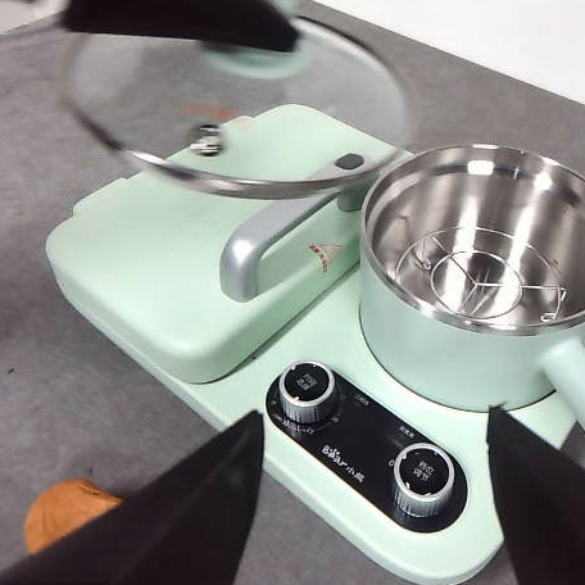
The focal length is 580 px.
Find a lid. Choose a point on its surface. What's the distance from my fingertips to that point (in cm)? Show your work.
Where the fingertips would meet: pixel (379, 428), depth ~ 12.3 cm
Lid: pixel (177, 98), depth ~ 64.4 cm
Forward = object depth - fingertip depth = 64.4 - 12.3 = 52.1 cm
Right of the fingertips ~ -21.9 cm
Down from the fingertips ~ -24.2 cm
Distance = sqrt(forward**2 + right**2 + down**2) = sqrt(52.1**2 + (-21.9)**2 + (-24.2)**2) = 61.5 cm
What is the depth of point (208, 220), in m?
0.41
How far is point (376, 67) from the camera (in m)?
0.38
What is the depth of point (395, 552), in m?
0.30
